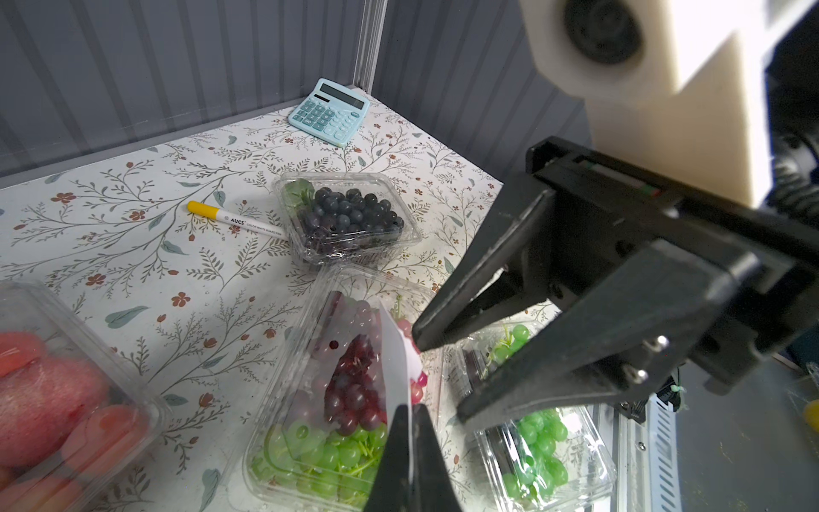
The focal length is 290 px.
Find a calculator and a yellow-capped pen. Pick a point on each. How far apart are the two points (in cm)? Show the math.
Calculator: pixel (331, 111), depth ~ 59.5 cm
Yellow-capped pen: pixel (223, 216), depth ~ 38.0 cm
Gap across the image ~ 24.6 cm
Depth gap = 59.5 - 38.0 = 21.5 cm
Straight-line distance = sqrt(gap across the image**2 + depth gap**2) = sqrt(24.6**2 + 21.5**2) = 32.7 cm
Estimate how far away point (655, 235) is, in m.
0.085
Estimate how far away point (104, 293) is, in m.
0.293
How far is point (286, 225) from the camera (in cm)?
33.8
